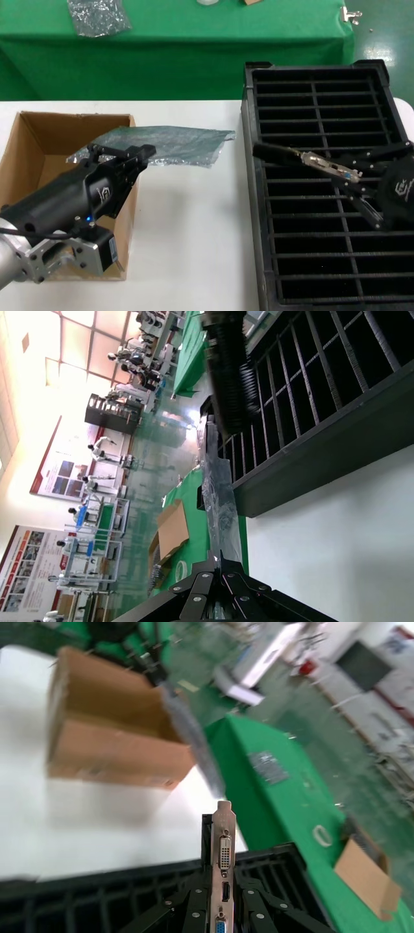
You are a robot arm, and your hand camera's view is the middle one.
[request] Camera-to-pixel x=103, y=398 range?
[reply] 7659 mm
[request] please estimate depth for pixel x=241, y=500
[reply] 570 mm
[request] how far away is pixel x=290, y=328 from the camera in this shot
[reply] 515 mm
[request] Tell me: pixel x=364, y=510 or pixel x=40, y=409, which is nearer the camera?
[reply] Pixel x=364, y=510
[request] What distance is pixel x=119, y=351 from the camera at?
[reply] 5600 mm
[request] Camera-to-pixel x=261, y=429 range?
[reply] 560 mm
